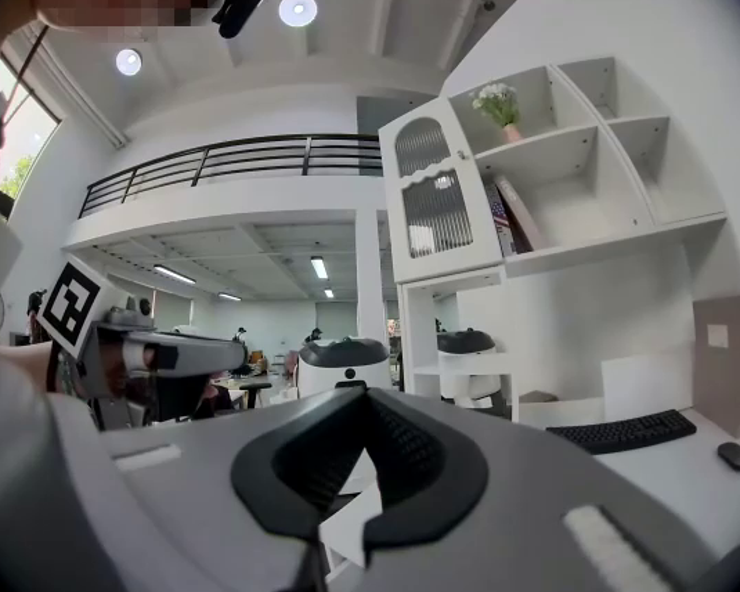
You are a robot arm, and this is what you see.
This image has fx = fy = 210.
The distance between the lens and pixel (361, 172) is 2.3 meters.
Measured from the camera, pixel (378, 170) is 2.4 meters away.
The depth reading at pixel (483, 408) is 0.6 meters.
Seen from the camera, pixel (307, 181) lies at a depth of 2.0 meters.
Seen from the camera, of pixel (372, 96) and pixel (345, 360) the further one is pixel (372, 96).
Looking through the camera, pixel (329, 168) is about 2.3 meters away.
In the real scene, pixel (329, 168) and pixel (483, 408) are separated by 2.7 meters, point to point.
